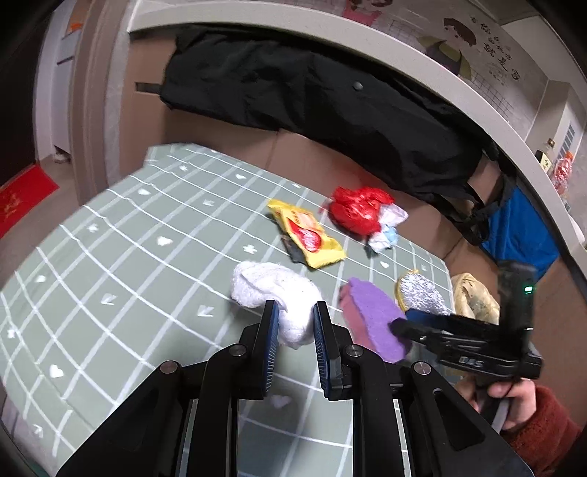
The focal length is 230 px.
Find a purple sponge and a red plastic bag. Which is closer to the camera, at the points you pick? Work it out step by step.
Purple sponge: at (369, 312), depth ≈ 22.6 cm
Red plastic bag: at (353, 209), depth ≈ 33.8 cm
Comparison: 22.6 < 33.8
Closer to the camera: purple sponge
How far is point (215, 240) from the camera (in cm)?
26.4
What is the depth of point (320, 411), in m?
0.16
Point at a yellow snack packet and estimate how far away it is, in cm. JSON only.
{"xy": [321, 249], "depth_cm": 29.2}
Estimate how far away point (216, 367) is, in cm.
6.7
